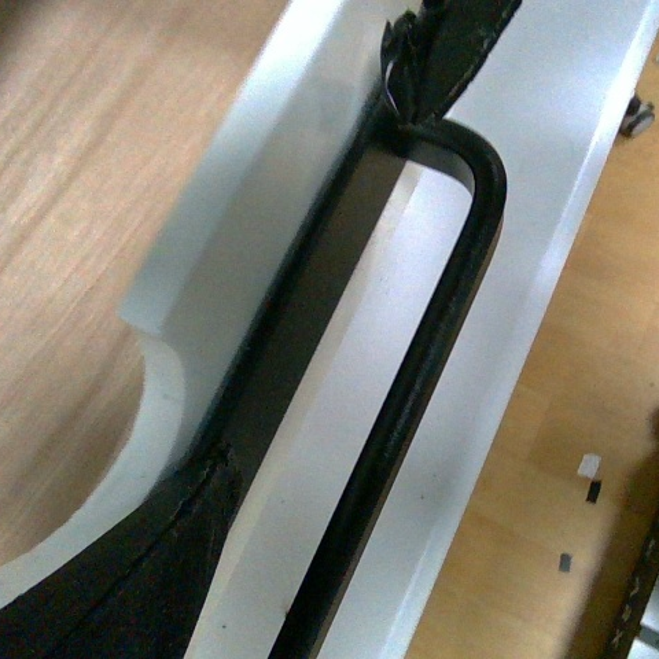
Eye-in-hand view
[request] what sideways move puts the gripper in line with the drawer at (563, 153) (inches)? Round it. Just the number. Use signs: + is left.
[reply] -3
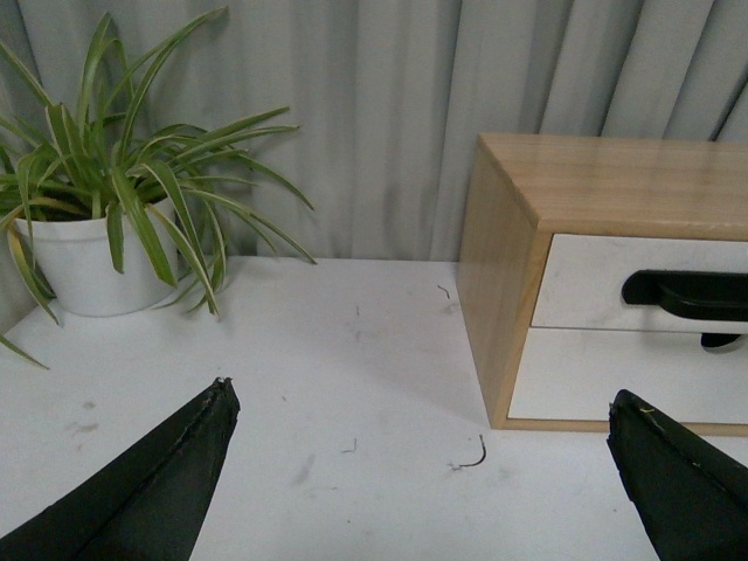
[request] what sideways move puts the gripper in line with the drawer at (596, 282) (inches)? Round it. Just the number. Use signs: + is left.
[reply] -6
